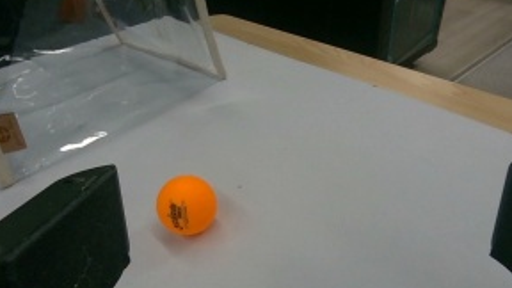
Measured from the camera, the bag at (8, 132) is 304 mm away.
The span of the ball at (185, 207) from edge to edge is 38 mm.
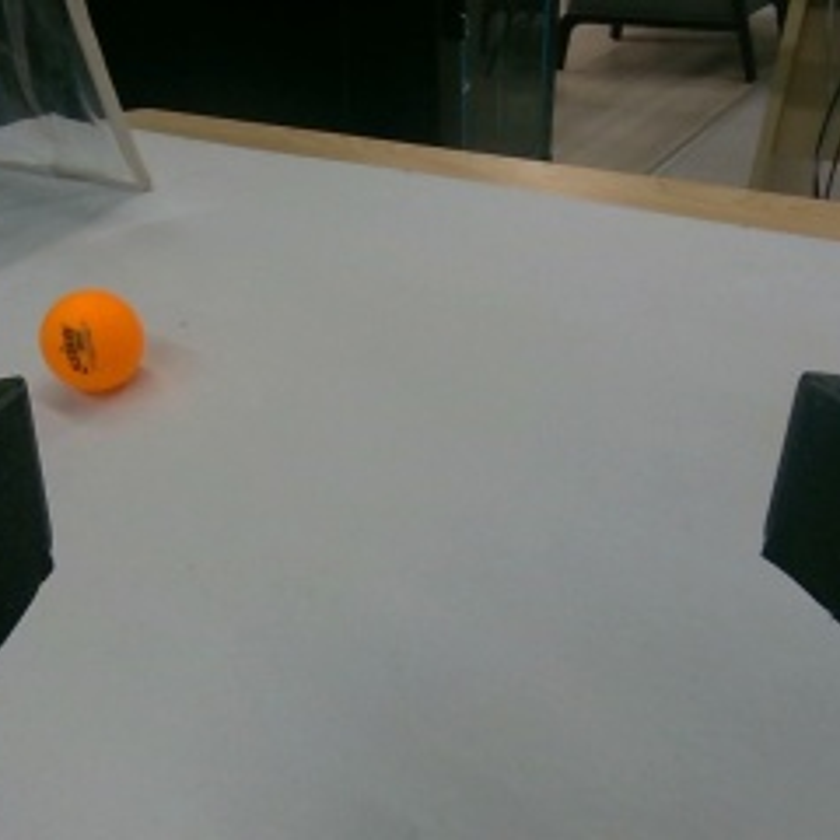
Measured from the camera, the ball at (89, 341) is 288 mm away.
